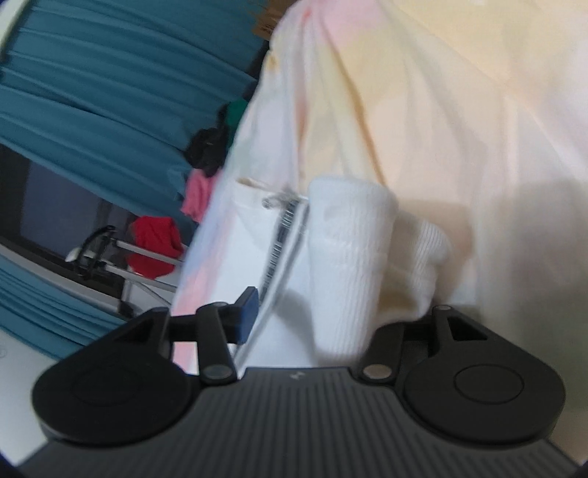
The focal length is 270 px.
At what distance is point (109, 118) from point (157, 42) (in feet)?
1.728

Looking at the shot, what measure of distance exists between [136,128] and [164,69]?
383 mm

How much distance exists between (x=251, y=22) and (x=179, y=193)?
45.88 inches

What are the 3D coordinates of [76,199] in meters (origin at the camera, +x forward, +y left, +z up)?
(1.431, 1.555, 0.245)

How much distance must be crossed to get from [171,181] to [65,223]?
976 millimetres

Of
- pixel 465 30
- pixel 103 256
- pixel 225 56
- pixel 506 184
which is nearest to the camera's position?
pixel 506 184

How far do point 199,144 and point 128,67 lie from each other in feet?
2.273

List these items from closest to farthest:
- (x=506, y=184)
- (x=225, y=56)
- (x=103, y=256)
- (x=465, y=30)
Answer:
(x=506, y=184), (x=465, y=30), (x=103, y=256), (x=225, y=56)

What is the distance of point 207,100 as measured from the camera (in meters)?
1.422

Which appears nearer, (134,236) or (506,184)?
(506,184)

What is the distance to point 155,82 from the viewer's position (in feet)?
4.119

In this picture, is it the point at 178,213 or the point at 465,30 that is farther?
the point at 178,213

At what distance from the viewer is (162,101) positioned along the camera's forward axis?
131.7 cm

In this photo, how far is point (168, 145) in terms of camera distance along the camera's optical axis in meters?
1.423

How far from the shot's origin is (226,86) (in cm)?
142.8

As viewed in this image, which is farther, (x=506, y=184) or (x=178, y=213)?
(x=178, y=213)

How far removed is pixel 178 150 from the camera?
1.455 metres

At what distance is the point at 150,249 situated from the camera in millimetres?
1270

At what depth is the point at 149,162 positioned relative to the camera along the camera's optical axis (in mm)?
1395

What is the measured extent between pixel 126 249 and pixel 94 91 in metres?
0.975

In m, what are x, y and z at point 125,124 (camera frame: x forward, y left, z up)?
(1.268, 1.015, 0.640)

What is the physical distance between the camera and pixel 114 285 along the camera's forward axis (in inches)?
67.75

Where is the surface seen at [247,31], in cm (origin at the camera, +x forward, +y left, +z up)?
(132.6, 32.3, 125.3)
